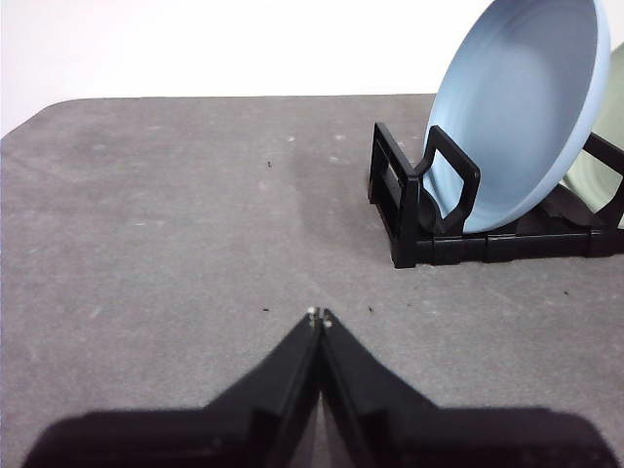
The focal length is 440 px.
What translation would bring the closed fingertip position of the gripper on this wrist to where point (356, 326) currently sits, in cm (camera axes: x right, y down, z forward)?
(2.4, 3.3, 15.8)

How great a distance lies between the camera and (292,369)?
0.093 m

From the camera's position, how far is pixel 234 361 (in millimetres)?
264

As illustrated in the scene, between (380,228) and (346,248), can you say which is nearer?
(346,248)

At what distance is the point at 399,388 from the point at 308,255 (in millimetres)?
271

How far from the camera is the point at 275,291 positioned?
1.040 feet

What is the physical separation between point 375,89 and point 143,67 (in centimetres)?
37.0

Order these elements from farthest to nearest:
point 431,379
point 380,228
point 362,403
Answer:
point 380,228 > point 431,379 > point 362,403

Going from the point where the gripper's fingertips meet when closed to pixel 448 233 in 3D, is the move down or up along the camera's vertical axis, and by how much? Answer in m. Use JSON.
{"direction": "up", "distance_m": 0.028}

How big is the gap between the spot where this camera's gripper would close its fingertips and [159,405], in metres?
0.151

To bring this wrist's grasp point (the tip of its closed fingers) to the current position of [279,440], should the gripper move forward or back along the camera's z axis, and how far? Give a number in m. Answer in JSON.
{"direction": "back", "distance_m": 0.060}

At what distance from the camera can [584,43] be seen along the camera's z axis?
0.283 meters

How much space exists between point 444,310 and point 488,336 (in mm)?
33

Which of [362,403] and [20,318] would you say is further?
[20,318]

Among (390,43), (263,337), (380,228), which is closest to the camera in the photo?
(263,337)

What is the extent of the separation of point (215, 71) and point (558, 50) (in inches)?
20.71

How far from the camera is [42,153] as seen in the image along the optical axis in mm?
511

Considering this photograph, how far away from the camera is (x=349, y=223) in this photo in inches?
15.59

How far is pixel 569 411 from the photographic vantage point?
9.38 inches

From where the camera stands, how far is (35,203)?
16.33 inches

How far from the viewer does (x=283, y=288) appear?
1.051 ft

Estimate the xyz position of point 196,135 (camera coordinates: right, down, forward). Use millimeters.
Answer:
(-157, -127, 568)

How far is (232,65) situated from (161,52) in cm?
10.7

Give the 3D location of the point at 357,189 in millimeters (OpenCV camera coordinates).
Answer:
(39, -46, 450)

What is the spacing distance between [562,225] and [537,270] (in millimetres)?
67

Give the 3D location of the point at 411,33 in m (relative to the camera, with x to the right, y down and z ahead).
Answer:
(0.146, -0.317, 0.701)
